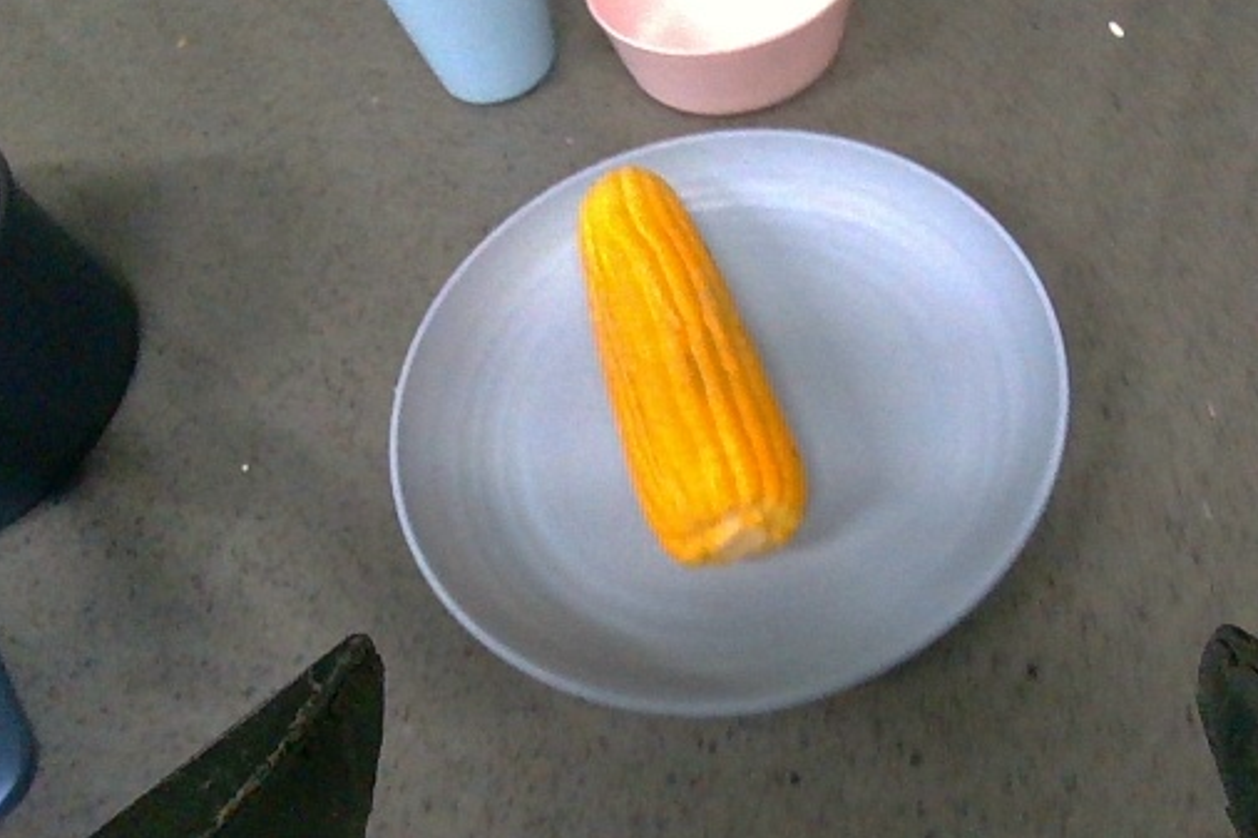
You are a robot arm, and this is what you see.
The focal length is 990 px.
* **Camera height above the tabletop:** 0.296 meters
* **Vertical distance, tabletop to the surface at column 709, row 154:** 0.028 meters
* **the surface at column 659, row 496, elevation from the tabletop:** 0.041 meters
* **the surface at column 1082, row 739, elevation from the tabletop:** 0.000 meters
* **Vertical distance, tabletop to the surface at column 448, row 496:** 0.018 meters
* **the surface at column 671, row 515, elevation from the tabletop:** 0.039 meters
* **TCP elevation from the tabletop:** 0.199 meters
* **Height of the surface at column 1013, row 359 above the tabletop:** 0.020 meters
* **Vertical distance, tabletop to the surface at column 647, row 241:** 0.050 meters
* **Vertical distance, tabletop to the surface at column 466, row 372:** 0.019 meters
